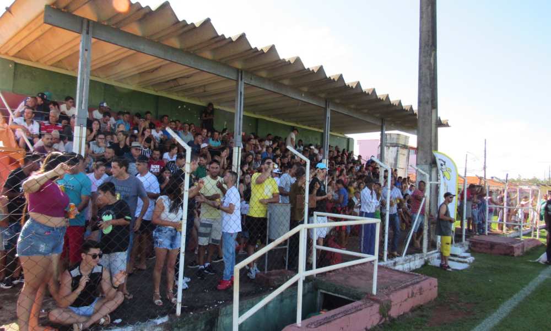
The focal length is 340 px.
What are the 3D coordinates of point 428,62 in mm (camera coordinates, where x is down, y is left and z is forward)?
(-2727, -4050, 8992)

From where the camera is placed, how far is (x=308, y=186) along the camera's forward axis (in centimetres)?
496

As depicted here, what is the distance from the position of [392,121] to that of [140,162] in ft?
36.5

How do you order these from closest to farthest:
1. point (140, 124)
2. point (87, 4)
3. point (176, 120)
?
point (87, 4), point (140, 124), point (176, 120)

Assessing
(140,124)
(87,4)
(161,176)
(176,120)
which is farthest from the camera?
(176,120)

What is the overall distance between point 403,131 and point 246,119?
7.03 m

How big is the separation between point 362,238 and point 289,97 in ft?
15.1

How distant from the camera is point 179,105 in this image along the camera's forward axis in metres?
10.9

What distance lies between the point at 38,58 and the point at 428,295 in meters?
9.41

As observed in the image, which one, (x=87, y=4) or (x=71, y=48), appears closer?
(x=87, y=4)

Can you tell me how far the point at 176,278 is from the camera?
458 cm

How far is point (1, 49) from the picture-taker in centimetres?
745

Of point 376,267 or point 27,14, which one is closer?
point 376,267

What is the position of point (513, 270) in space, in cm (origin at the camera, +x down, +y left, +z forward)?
(235, -535, 766)

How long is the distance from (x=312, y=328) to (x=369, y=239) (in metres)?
3.86

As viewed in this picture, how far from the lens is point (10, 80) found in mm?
7754

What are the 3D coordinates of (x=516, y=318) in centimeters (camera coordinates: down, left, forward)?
(215, -339, 479)

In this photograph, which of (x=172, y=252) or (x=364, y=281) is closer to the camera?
(x=172, y=252)

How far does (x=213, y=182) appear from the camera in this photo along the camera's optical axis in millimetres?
5332

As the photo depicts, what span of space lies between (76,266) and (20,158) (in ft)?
6.70

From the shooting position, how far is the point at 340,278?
17.6 feet

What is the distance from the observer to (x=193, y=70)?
819cm

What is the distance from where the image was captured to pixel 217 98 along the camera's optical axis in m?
10.9
